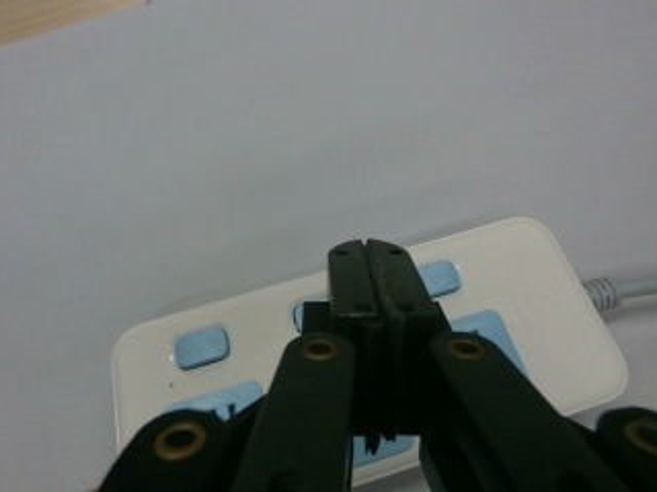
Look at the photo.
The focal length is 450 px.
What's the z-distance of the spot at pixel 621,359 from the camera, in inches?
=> 5.8 inches
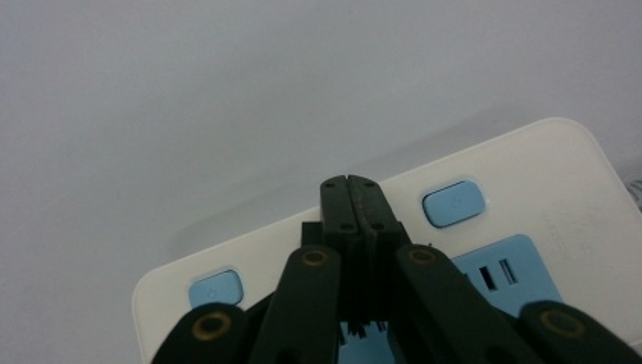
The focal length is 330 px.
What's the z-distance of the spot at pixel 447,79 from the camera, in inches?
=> 5.8 inches
